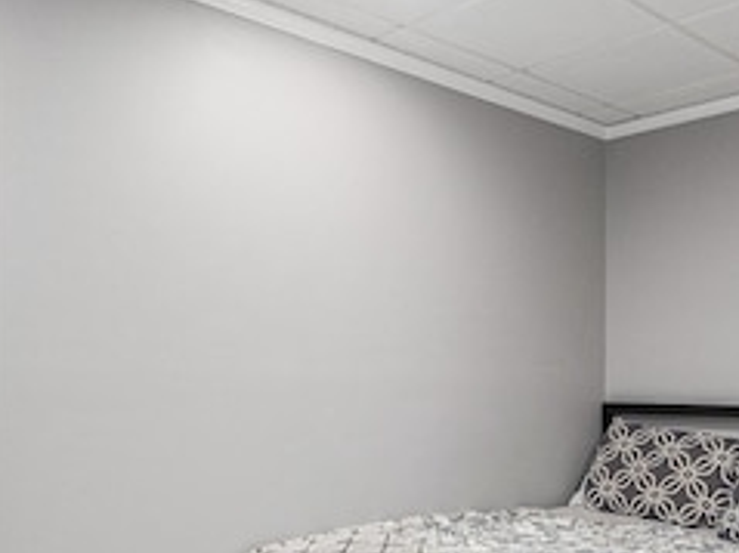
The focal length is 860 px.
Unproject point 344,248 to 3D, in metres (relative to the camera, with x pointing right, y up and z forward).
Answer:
(-0.09, 0.09, 3.25)

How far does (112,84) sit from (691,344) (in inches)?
111

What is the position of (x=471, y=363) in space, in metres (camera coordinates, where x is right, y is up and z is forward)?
(0.44, -0.39, 3.69)

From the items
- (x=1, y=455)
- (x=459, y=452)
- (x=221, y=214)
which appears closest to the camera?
(x=1, y=455)

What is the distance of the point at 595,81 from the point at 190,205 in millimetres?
1928

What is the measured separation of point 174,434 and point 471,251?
1.60m

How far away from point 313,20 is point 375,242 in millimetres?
827

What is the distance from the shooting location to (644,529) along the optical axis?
3263mm

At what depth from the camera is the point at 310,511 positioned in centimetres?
304

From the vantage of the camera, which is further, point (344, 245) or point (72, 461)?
point (344, 245)

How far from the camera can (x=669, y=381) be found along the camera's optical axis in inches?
161

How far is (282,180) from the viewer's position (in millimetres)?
3091

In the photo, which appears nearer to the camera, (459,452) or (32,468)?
(32,468)

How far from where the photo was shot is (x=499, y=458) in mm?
3769

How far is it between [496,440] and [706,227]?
4.66 feet

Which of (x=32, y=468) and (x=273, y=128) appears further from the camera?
(x=273, y=128)

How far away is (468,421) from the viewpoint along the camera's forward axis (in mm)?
3654

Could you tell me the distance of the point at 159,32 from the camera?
9.22ft

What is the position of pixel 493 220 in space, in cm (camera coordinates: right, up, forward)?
(55, 23, 386)

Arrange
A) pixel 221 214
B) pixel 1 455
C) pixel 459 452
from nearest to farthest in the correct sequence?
pixel 1 455 → pixel 221 214 → pixel 459 452

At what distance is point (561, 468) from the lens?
13.3 ft

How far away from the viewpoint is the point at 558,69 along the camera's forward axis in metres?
3.66

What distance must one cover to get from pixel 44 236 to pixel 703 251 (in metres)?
2.94
